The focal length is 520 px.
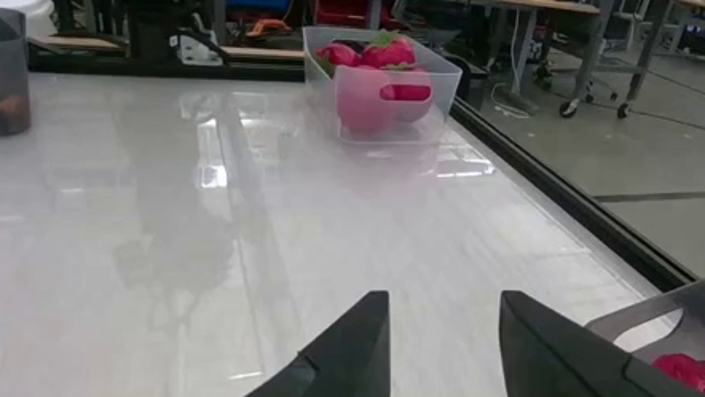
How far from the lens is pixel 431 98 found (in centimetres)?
55.6

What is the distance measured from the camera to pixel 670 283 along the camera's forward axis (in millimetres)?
376

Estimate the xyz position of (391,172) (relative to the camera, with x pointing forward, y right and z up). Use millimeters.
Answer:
(513, 40, 25)

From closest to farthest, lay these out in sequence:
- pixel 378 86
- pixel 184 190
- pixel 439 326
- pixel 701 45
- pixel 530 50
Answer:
pixel 439 326
pixel 184 190
pixel 378 86
pixel 530 50
pixel 701 45

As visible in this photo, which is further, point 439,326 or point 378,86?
point 378,86

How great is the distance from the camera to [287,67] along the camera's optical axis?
729 mm

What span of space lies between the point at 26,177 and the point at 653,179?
2.893 meters

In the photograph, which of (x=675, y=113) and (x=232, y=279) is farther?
(x=675, y=113)

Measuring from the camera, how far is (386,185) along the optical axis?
486 mm

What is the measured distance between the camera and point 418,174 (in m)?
0.516

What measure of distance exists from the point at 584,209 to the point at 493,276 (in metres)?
0.155

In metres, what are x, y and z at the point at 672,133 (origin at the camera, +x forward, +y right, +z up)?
(3.381, 2.190, 0.450)

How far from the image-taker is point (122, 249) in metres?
0.357

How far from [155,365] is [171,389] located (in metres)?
0.019

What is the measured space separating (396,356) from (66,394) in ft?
0.547

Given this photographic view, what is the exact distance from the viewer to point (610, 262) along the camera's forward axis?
0.413 meters

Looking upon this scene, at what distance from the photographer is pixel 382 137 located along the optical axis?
57.2 centimetres

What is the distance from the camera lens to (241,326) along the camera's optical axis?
0.997ft

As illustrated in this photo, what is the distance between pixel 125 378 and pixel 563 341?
0.245 meters

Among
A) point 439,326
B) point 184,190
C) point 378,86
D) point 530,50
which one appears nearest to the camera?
point 439,326

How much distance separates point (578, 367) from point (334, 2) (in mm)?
3964

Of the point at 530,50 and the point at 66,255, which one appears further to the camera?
the point at 530,50

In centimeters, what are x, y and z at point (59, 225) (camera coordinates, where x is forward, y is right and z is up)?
(37.3, -20.1, -1.9)
